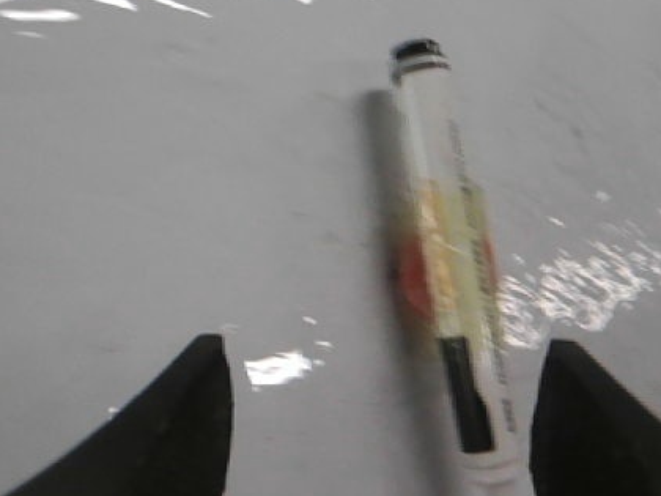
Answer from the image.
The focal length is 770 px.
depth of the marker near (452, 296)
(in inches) 7.8 inches.
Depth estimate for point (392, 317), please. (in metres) 0.216 metres.
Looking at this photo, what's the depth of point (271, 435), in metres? 0.202 metres.
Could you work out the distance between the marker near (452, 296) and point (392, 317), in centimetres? 2.4 centimetres.
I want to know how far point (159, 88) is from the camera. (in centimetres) 20.2 centimetres.
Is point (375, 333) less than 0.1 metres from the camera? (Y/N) N.
